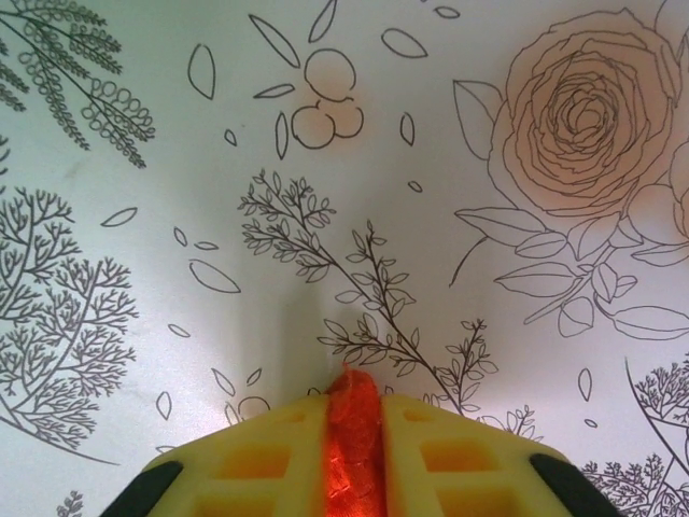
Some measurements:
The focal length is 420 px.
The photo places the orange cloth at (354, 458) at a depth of 8.5 centimetres.
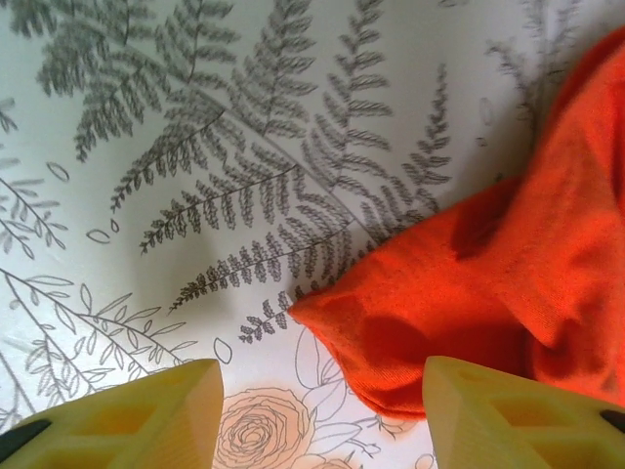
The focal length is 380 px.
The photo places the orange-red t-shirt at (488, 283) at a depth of 12.2 centimetres.
